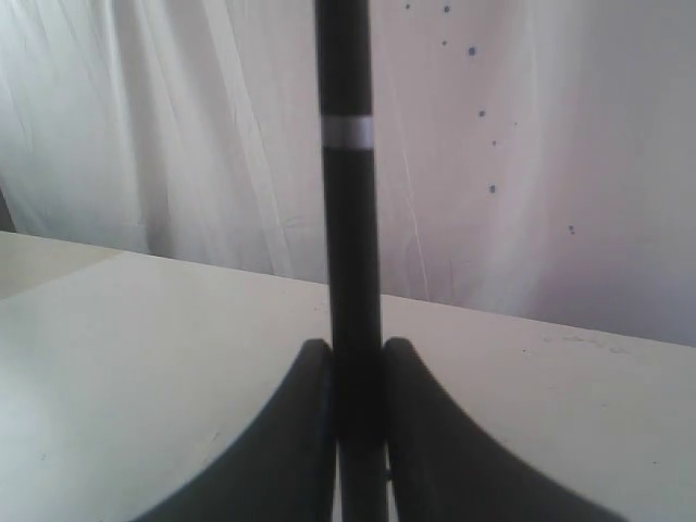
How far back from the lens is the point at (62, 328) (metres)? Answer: 0.881 metres
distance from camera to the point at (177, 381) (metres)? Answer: 0.668 metres
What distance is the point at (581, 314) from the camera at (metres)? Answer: 0.708 metres
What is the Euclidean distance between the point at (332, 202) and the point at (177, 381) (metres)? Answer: 0.634 metres
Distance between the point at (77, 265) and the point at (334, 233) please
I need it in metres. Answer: 1.288 metres
